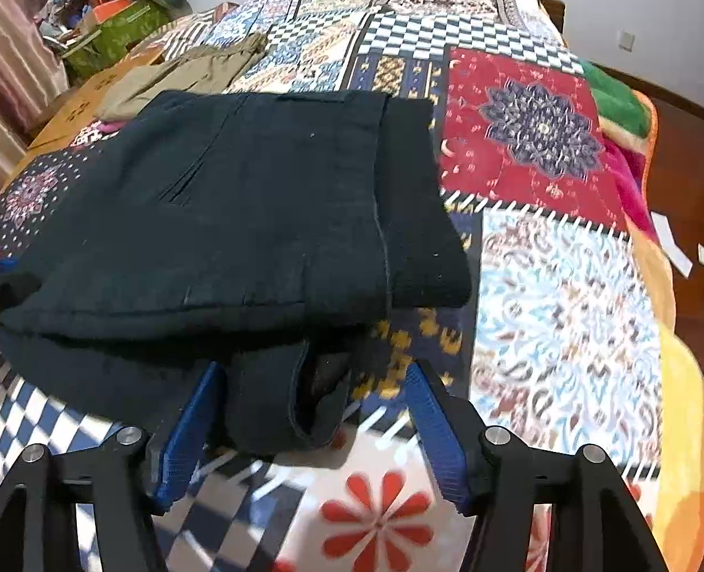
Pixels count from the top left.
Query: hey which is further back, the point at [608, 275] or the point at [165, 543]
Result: The point at [608, 275]
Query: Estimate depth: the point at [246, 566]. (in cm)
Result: 8.3 cm
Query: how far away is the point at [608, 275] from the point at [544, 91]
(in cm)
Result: 20.0 cm
